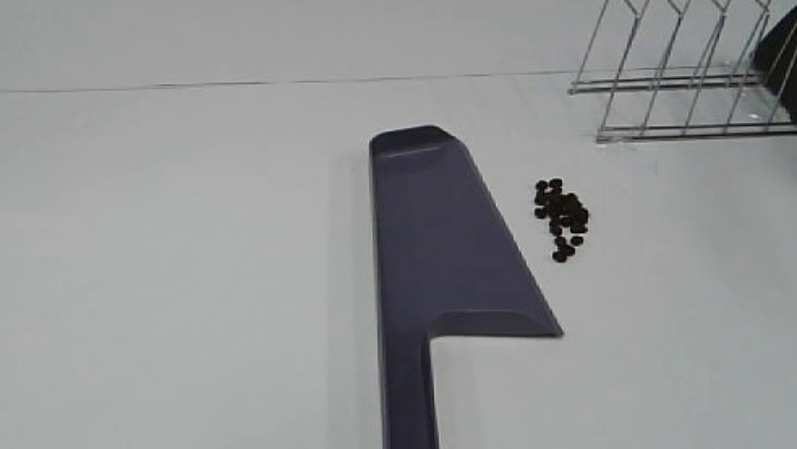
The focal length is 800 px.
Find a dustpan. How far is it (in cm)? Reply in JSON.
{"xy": [444, 277], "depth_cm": 50.0}
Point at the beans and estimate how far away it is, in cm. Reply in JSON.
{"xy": [561, 222], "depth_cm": 53.5}
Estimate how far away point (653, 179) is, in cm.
57.2
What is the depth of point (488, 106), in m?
0.630
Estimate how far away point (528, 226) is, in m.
0.537
